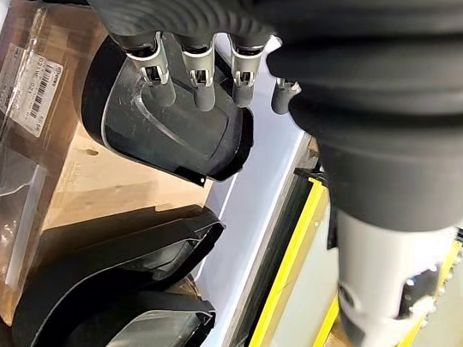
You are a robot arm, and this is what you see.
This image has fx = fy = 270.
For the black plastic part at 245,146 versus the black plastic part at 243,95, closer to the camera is the black plastic part at 243,95.
